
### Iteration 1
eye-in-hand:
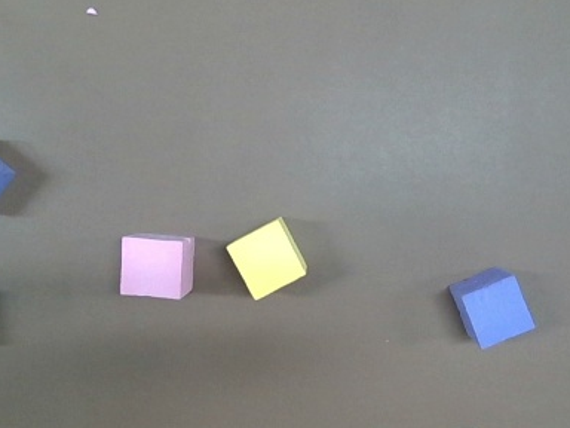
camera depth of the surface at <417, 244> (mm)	622
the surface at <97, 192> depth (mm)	647

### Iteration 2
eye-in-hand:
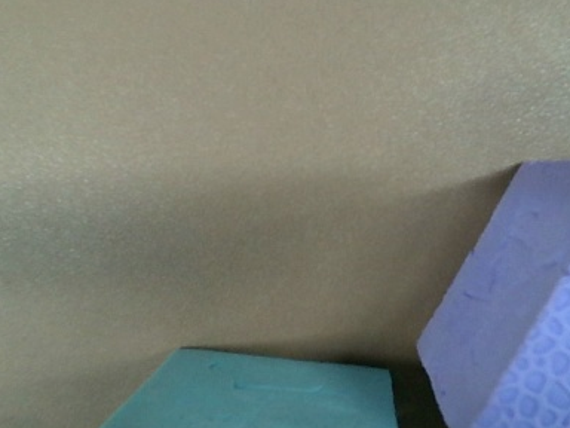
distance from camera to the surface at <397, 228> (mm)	153
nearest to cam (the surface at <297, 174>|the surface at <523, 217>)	surface at <523, 217>

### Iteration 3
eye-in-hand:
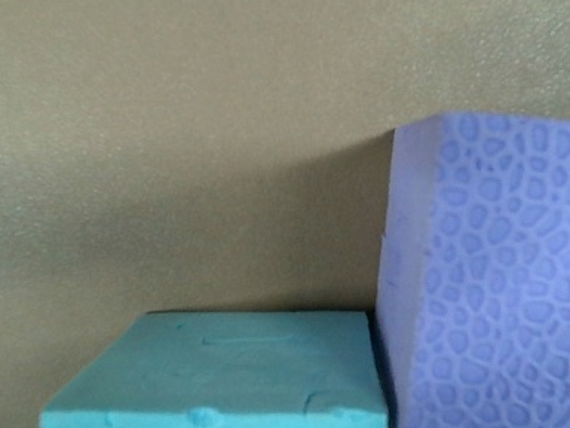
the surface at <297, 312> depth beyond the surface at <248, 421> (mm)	57
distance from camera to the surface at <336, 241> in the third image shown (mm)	150
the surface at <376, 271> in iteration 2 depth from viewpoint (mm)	155
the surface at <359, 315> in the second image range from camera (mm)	157
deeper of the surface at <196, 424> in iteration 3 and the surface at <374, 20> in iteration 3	surface at <374, 20> in iteration 3
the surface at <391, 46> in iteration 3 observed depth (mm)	142
